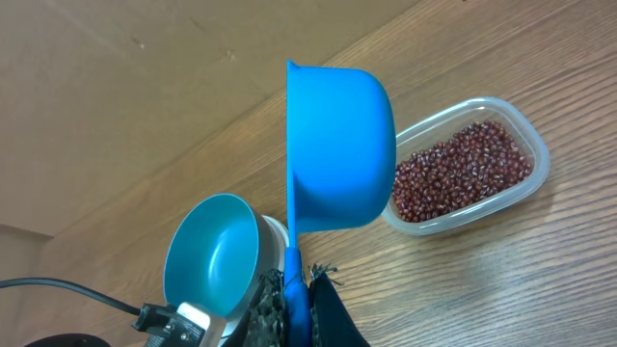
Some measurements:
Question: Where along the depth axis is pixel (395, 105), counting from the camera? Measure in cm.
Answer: 46.3 cm.

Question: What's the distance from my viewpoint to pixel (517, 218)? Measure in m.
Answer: 0.323 m.

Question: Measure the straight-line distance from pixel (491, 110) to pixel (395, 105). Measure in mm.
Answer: 158 mm.

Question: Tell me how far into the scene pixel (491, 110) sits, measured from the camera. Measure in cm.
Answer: 32.0 cm.

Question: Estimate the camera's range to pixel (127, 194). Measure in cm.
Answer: 78.0 cm.

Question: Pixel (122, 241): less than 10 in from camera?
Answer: No.

